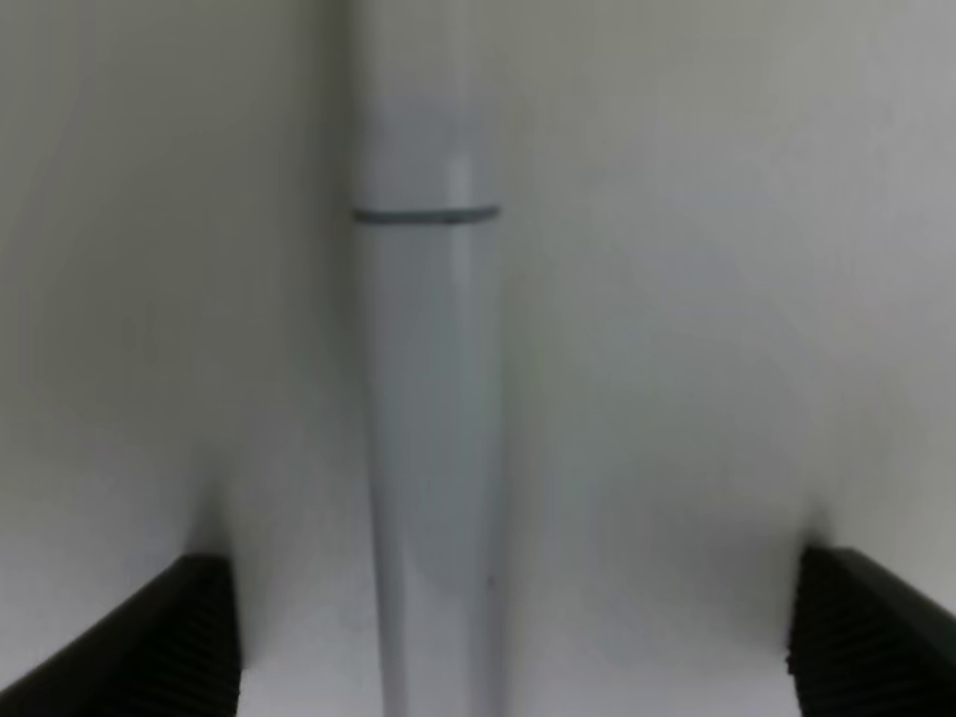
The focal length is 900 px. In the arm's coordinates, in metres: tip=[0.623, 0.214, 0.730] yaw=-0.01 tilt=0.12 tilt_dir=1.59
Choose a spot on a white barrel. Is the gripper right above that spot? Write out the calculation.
White barrel: pixel (435, 450)
Spot straight below the gripper: (510, 584)
Gap right in the picture ≈ -0.009 m
Gap up in the picture ≈ 0.024 m
Picture right, in the arm's axes = (cos(yaw), sin(yaw)) = (cos(-0.01), sin(-0.01)) = (1.000, -0.010)
Picture up, in the arm's axes = (-sin(yaw), cos(yaw)) = (0.010, 1.000)
Move = gap right × picture right + gap up × picture up = -0.009 × (1.000, -0.010) + 0.024 × (0.010, 1.000) = (-0.009, 0.024) m
Target = tip + move = (0.623, 0.214) + (-0.009, 0.024) = (0.614, 0.238) m
Length of the move = √((-0.009)² + 0.024²) = 0.026 m
Lined up (within 0.02 m)? 0.026 ≥ 0.02, so no
